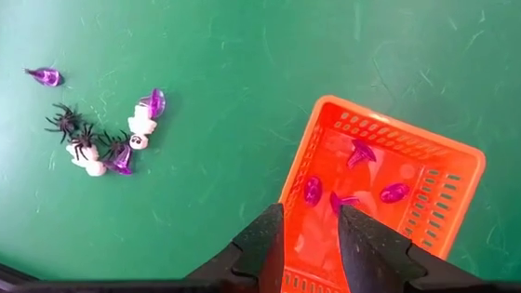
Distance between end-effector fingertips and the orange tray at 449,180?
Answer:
approximately 14.4 cm
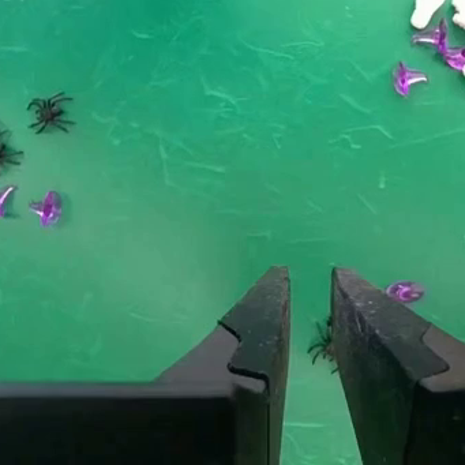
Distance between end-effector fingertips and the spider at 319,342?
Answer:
approximately 18.6 cm
